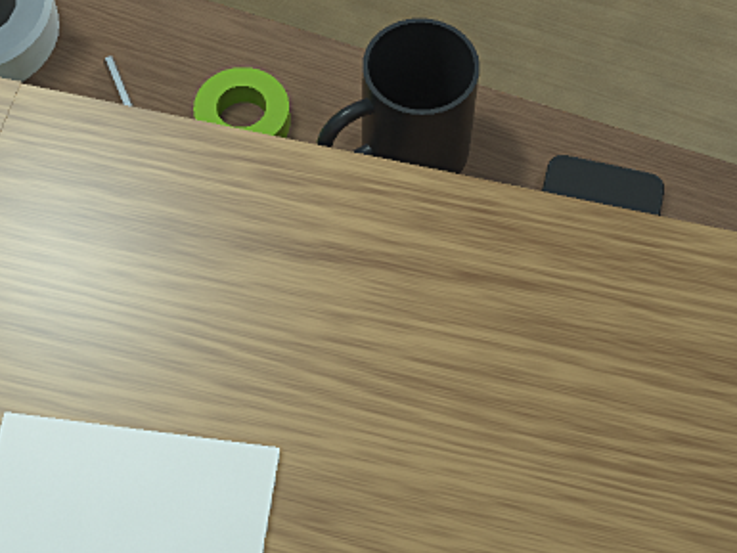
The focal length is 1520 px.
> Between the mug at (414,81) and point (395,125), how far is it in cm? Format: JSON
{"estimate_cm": 7.8}
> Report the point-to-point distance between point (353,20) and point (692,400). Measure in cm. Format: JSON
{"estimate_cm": 150.7}
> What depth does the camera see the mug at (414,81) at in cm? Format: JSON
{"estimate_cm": 96.5}
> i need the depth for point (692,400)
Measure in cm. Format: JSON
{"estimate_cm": 59.6}
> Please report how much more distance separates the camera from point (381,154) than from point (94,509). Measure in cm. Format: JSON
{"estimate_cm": 36.3}
